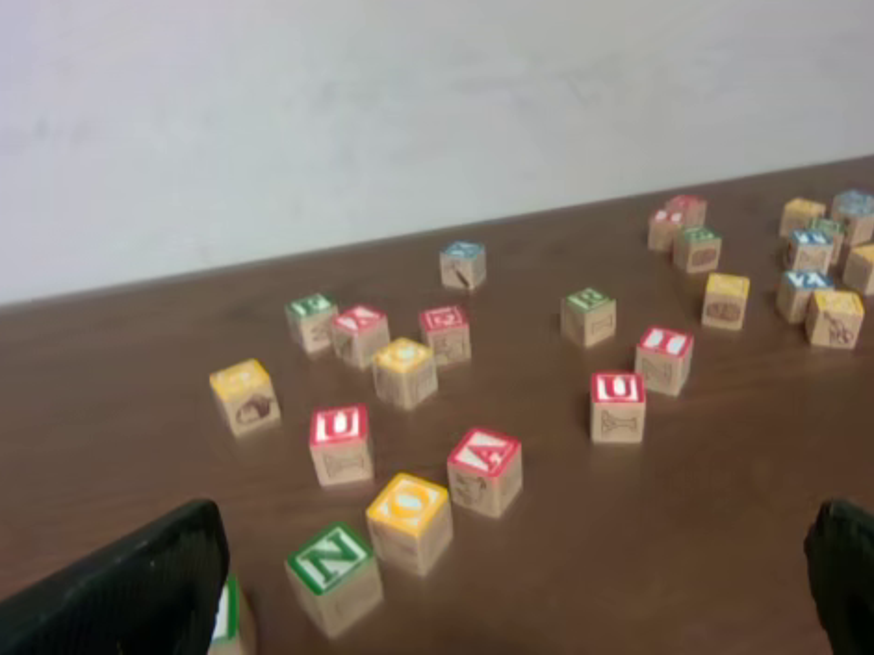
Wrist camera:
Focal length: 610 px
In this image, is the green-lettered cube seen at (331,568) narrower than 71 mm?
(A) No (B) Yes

B

